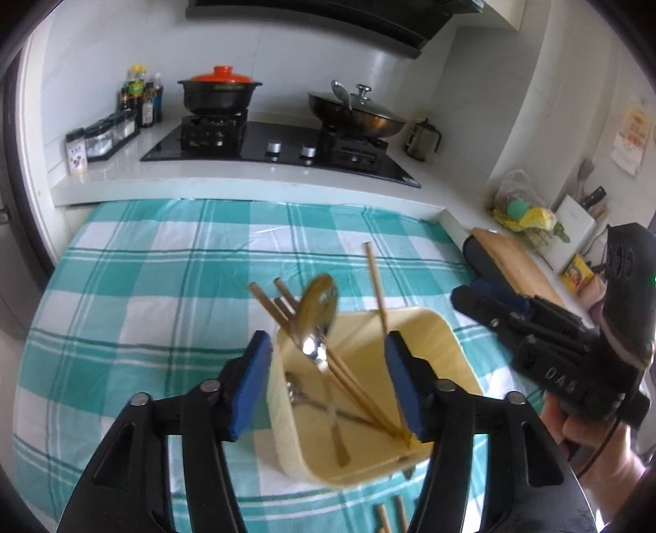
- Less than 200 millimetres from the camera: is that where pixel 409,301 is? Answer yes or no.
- no
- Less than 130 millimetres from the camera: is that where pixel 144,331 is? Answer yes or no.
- no
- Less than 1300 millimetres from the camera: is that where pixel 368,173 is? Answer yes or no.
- yes
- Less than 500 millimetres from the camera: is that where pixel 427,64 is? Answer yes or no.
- no
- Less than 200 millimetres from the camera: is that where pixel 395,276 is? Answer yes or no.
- no
